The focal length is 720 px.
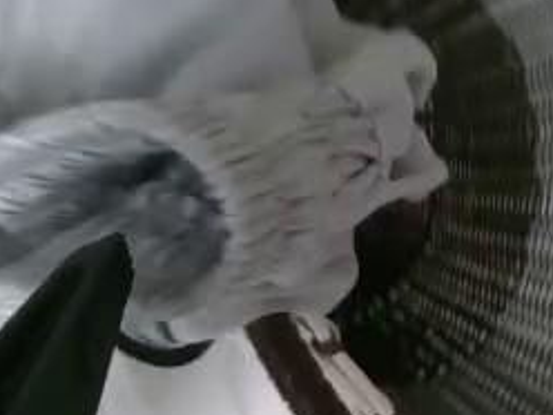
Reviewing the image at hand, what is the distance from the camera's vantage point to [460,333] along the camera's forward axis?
628 mm

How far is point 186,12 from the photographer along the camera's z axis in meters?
0.193

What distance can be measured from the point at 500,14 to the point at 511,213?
0.546 feet

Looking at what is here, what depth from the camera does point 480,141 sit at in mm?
633

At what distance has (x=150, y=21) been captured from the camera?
0.198m

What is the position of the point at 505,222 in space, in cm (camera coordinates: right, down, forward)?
(20.1, 1.2, 62.0)

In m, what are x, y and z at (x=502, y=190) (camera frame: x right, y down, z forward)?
(0.197, -0.015, 0.618)

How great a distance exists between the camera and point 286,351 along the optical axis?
0.629ft

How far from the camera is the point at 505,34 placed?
0.562m

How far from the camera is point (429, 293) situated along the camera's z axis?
67.1 centimetres

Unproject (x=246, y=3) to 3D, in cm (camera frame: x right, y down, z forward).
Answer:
(-0.7, -5.0, 18.6)

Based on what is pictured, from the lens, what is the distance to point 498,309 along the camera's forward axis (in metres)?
0.612

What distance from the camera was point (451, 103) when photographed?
64.9cm
